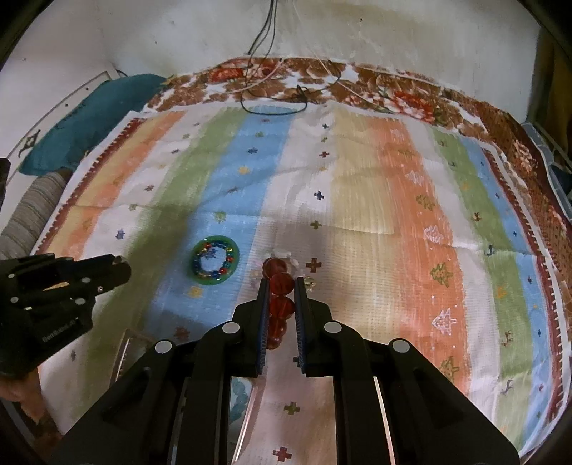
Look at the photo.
Operator: distance camera the spot at pixel column 189, row 322
Measure in centimeters. A rough figure will do. Number only.
Robot: 23
Operator: distance camera the spot at pixel column 153, row 107
Measure in centimeters. A rough figure will do. Number only.
Robot: 62
Operator: distance camera the spot at pixel column 222, row 224
Measure in centimeters. A rough figure will do. Number only.
Robot: 31
Operator: distance camera the spot at pixel column 119, row 123
Measure in centimeters. A rough figure will do. Number only.
Robot: 55
Operator: distance camera the spot at pixel column 355, row 347
Measure in centimeters. A rough figure will do. Number only.
Robot: 7
Operator: distance camera the spot at pixel column 356, row 53
Measure in centimeters. A rough figure will do. Number only.
Robot: 58
Operator: What depth would a depth sensor at the camera report for the spot at pixel column 250, row 295, in centimeters? A rough figure will do. Number only.
Robot: 25
